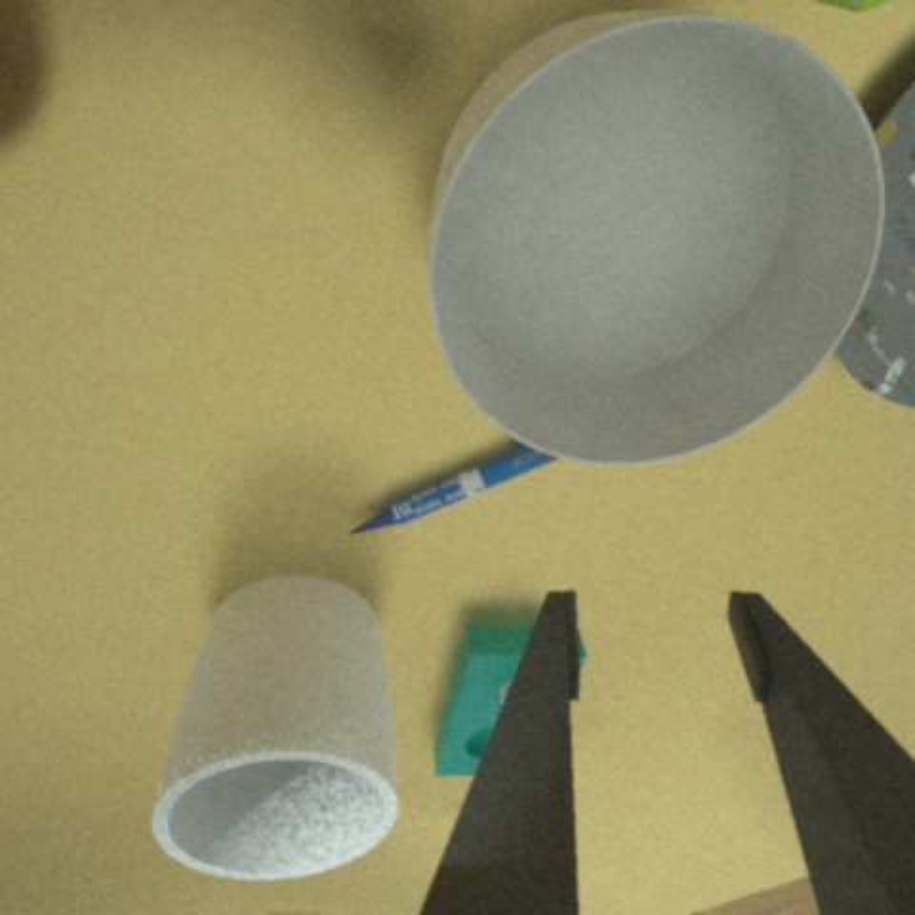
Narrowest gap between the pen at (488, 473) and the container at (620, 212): 1.6 cm
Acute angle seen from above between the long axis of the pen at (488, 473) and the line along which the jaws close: 21 degrees
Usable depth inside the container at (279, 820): 7.6 cm
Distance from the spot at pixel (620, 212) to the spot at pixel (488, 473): 9.8 cm
